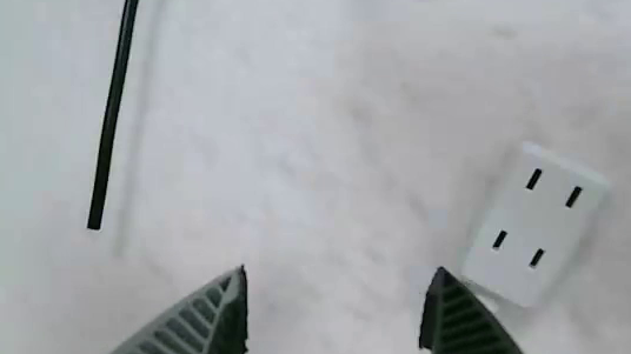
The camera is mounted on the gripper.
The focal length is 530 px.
**Need the twin-outlet block @ (531, 227)'s length. (Unit: meters)**
0.048

**Estimate the distance from the camera to the twin-outlet block @ (531, 227). (Unit: meters)**
0.172

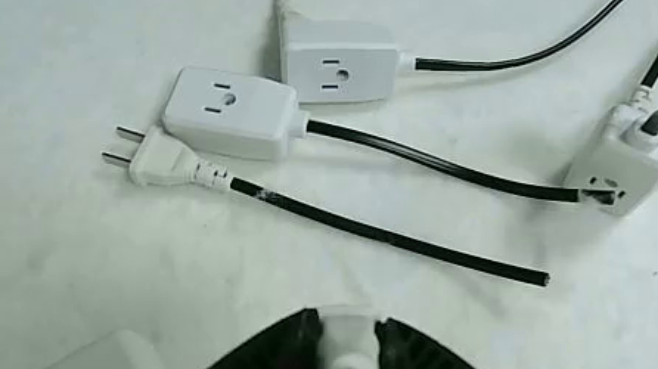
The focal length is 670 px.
**Need the boxy socket block @ (232, 109)'s length. (Unit: meters)**
0.055

**Estimate the distance from the camera to the boxy socket block @ (232, 109). (Unit: meters)**
0.265

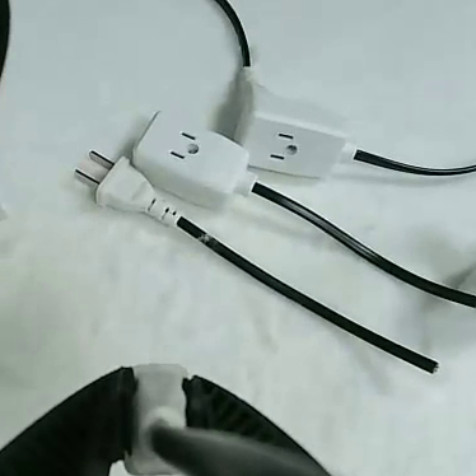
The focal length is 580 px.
**Need the boxy socket @ (187, 159)'s length. (Unit: meters)**
0.050

**Estimate the distance from the camera to the boxy socket @ (187, 159). (Unit: meters)**
0.259

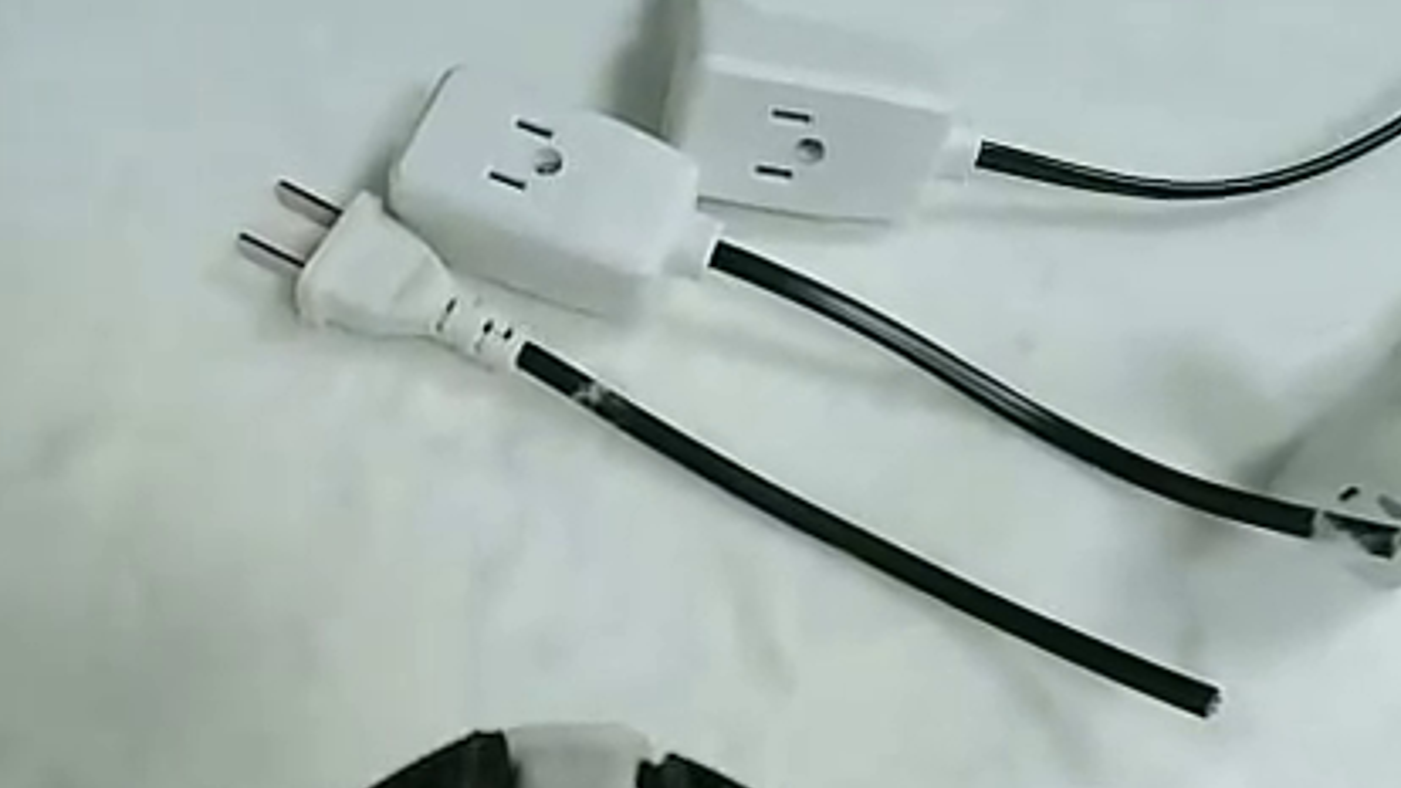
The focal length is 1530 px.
**Need the unplugged socket @ (536, 191)'s length. (Unit: meters)**
0.054

**Estimate the distance from the camera to the unplugged socket @ (536, 191). (Unit: meters)**
0.261

